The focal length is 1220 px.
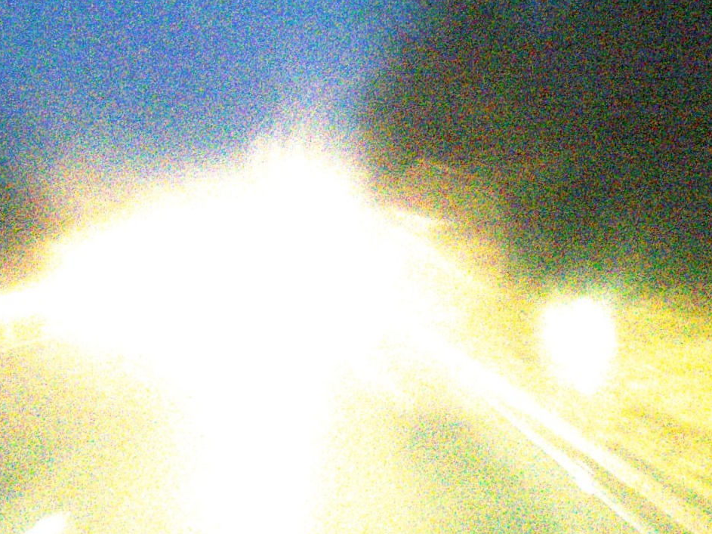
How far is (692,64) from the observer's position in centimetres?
2187

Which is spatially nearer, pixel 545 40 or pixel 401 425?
pixel 401 425

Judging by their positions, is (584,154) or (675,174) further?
(584,154)

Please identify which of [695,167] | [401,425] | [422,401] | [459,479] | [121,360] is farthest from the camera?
[695,167]

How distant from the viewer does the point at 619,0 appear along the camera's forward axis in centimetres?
2477

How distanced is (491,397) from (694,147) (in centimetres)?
992

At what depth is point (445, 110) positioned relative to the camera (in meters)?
43.5

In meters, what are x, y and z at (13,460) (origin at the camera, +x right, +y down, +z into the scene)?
(-2.53, 1.36, 9.02)

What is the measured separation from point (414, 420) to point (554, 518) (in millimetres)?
4593

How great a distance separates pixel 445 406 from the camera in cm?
1280

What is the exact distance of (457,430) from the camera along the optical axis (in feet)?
36.1

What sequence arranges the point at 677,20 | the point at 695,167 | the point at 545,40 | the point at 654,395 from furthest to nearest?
the point at 545,40, the point at 677,20, the point at 695,167, the point at 654,395

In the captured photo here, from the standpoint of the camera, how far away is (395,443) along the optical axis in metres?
10.1

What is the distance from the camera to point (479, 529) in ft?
23.3

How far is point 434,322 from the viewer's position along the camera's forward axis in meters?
27.3

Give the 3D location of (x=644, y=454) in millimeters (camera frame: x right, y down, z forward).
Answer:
(2215, 1368, 9376)

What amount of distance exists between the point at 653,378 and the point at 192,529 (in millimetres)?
7050

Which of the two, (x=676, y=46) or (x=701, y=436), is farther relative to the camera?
(x=676, y=46)

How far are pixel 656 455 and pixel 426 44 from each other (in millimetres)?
33146

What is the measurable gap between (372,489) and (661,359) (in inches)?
218

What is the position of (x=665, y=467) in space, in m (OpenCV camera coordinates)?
(2.19, 1.35, 8.63)

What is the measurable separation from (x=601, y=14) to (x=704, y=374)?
15175mm

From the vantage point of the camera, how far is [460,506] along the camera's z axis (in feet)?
25.5
